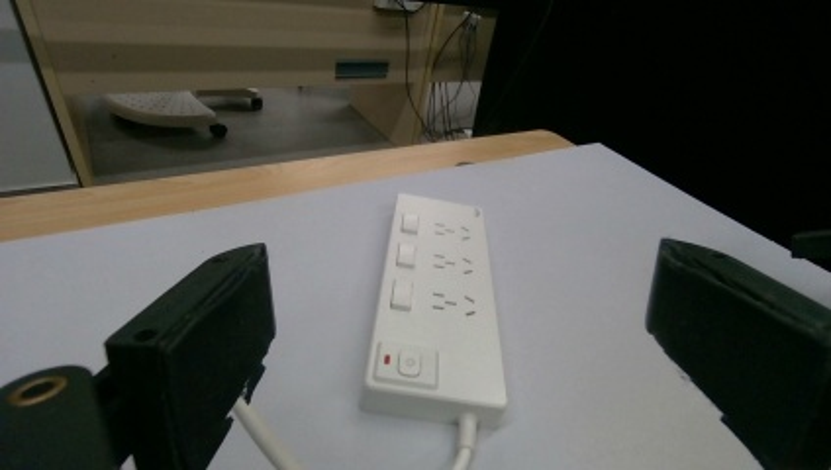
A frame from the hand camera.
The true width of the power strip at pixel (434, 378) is 8.5 cm.
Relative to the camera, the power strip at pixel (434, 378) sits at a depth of 25.2 cm.
